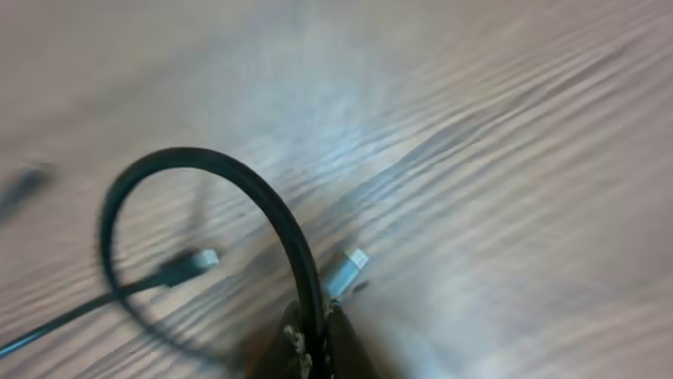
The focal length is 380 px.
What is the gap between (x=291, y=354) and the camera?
66mm

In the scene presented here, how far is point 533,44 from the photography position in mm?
210

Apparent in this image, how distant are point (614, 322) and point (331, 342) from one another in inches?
8.07

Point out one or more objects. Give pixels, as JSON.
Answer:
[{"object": "black cable", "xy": [261, 191]}]

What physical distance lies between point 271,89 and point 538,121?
0.471ft

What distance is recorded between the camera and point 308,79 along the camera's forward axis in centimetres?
20.3

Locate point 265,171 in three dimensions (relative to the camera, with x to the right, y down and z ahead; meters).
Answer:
(-0.037, -0.009, 0.199)

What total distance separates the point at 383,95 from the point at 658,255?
0.170 metres

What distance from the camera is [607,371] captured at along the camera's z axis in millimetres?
205

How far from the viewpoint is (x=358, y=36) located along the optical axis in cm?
20.5

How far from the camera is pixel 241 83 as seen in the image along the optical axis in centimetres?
20.1

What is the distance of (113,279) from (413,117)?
0.583 ft

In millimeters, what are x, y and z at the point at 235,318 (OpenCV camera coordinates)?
(-52, 66, 196)

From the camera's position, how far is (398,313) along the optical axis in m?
0.200

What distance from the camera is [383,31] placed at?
0.206 meters
